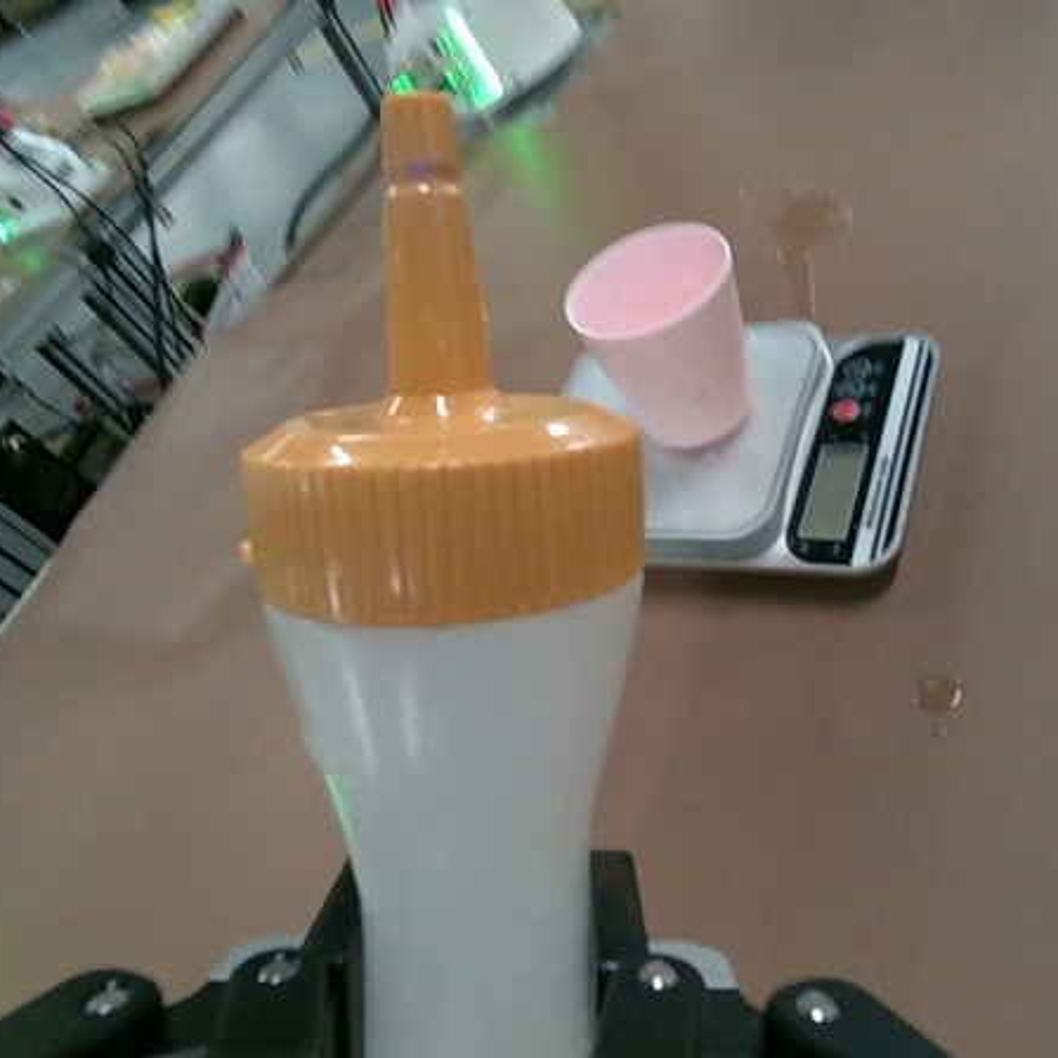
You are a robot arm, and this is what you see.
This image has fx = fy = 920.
**Question:** If the image is turned a quarter turn clockwise, does the translucent whitish squeeze bottle at (447, 530) end up lower or higher than the cup at (652, 305)?
**Answer:** higher

**Question:** Is `depth(the translucent whitish squeeze bottle at (447, 530)) - depth(the cup at (652, 305))` positive or negative?
**Answer:** negative

**Question:** If someone at the camera is told to take the rightmost of the two, which do they pick, the translucent whitish squeeze bottle at (447, 530) or the cup at (652, 305)?
**Answer:** the cup

**Question:** Would someone who claims the scale at (804, 494) lies right of the image centre be mistaken?
**Answer:** no

**Question:** Suppose a depth sensor's output is colored so far things are bright and near things are dark. Which of the cup at (652, 305) or the translucent whitish squeeze bottle at (447, 530) shows up darker?
**Answer:** the translucent whitish squeeze bottle

**Question:** Looking at this photo directly, which side of the picture is the scale at (804, 494) on, left or right?
**Answer:** right

